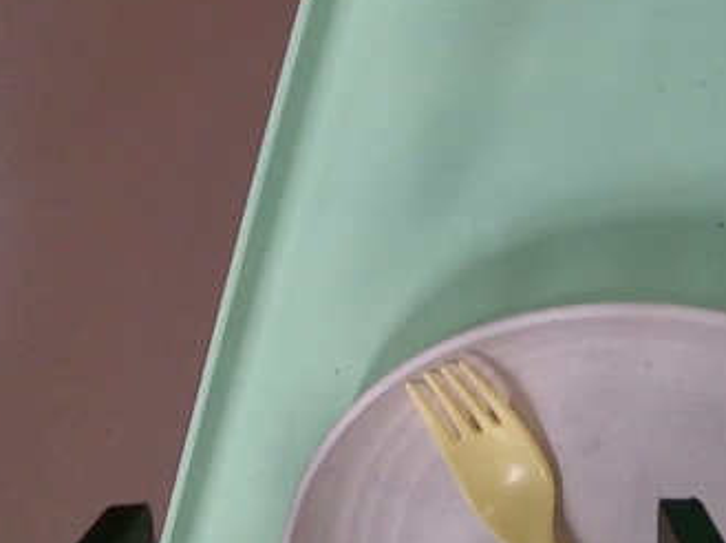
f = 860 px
left or right for the fork located at (515, 497)
I'd say right.
left or right for the tray located at (702, 1)
I'd say right.
left or right for the plate located at (680, 400)
I'd say right.
With 2 centimeters more along my pointing direction, would I still be short of the tray located at (702, 1)? True or false?
True
How far must you still advance to be level with the fork located at (515, 497)?
The fork located at (515, 497): 6.1 centimeters.
